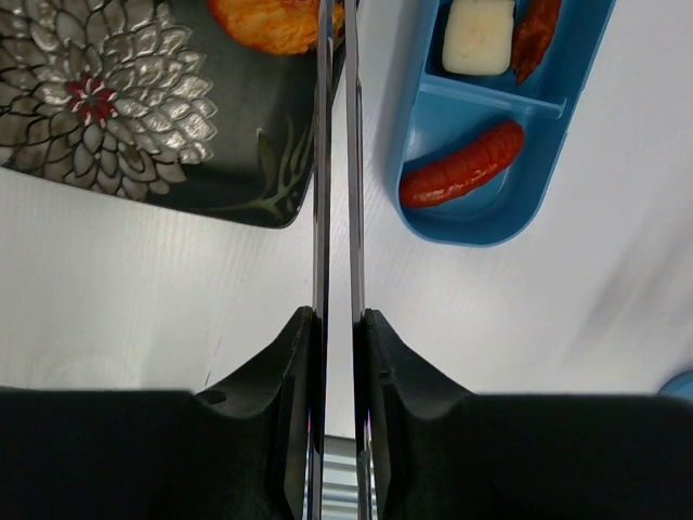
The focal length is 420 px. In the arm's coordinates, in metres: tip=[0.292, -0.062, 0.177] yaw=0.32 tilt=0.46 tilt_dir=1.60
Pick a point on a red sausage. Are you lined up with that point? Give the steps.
Red sausage: at (446, 179)
Spot straight below the gripper: (312, 195)
Gap right in the picture: about 0.086 m
Gap up in the picture: about 0.017 m
Picture right, in the arm's axes = (cos(yaw), sin(yaw)) = (cos(0.32), sin(0.32)) = (0.949, 0.315)
Picture up, in the arm's axes = (-sin(yaw), cos(yaw)) = (-0.315, 0.949)
Move = gap right * picture right + gap up * picture up = 0.086 * (0.949, 0.315) + 0.017 * (-0.315, 0.949) = (0.076, 0.043) m
Goal = tip + move = (0.292, -0.062) + (0.076, 0.043) = (0.368, -0.019) m
Length of the move = sqrt(0.076^2 + 0.043^2) = 0.087 m
Lined up (within 0.02 m)? 0.087 >= 0.02, so no
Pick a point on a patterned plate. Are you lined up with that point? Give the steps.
Patterned plate: at (131, 100)
Spot straight below the gripper: (312, 195)
Gap right in the picture: about -0.109 m
Gap up in the picture: about 0.063 m
Picture right, in the arm's axes = (cos(yaw), sin(yaw)) = (cos(0.32), sin(0.32)) = (0.949, 0.315)
Picture up, in the arm's axes = (-sin(yaw), cos(yaw)) = (-0.315, 0.949)
Move = gap right * picture right + gap up * picture up = -0.109 * (0.949, 0.315) + 0.063 * (-0.315, 0.949) = (-0.123, 0.025) m
Goal = tip + move = (0.292, -0.062) + (-0.123, 0.025) = (0.169, -0.037) m
Length of the move = sqrt((-0.123)^2 + 0.025^2) = 0.126 m
Lined up (within 0.02 m)? 0.126 >= 0.02, so no
